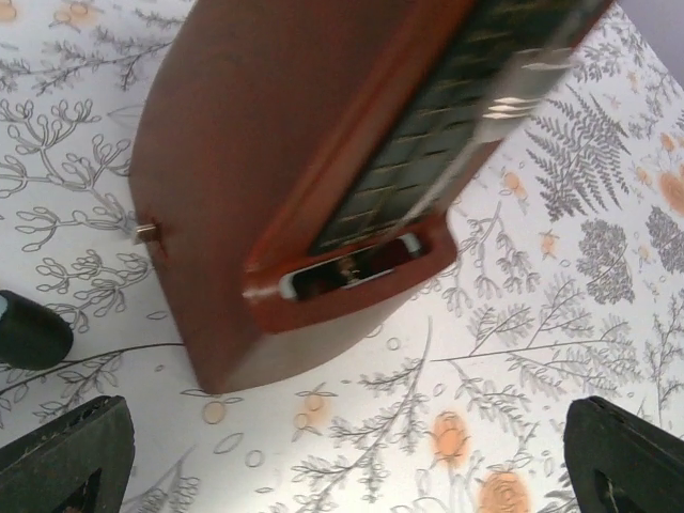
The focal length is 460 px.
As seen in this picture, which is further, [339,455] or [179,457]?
[339,455]

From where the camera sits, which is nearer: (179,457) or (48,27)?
(179,457)

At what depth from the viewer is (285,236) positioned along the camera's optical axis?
0.365 ft

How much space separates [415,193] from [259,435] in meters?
0.114

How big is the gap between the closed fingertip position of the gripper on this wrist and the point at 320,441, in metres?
0.097

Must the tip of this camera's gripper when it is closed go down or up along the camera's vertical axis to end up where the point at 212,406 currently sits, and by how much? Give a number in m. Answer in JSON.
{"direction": "down", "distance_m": 0.022}

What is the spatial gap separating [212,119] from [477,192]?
19.6 cm

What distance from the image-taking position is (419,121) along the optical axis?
0.087 m

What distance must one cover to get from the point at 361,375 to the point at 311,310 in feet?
0.266

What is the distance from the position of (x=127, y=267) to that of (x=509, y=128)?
0.145 m

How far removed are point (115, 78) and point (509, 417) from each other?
0.796ft

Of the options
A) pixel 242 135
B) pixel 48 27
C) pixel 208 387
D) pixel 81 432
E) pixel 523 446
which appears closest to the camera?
pixel 81 432

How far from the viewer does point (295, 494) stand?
172mm

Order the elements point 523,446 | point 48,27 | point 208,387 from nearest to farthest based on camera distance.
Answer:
1. point 208,387
2. point 48,27
3. point 523,446

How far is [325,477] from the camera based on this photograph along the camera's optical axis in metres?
0.179

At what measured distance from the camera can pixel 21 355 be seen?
0.137 meters

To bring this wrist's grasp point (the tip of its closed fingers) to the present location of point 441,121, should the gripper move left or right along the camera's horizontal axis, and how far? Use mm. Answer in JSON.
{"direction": "right", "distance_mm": 18}

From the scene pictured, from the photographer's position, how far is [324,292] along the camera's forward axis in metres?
0.136

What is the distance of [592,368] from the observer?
26.5cm

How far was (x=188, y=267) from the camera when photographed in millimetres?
149

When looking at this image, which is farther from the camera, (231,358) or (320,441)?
(320,441)

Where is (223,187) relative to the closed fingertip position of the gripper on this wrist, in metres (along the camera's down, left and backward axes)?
(-0.052, 0.032, -0.025)

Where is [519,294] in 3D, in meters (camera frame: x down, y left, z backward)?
(0.021, -0.101, -0.262)

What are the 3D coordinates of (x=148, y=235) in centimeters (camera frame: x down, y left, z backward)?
(-0.8, 7.2, -17.0)

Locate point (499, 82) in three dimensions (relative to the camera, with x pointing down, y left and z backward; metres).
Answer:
(-0.031, -0.028, -0.082)

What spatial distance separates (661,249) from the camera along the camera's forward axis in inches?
13.50

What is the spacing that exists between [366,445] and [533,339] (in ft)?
0.390
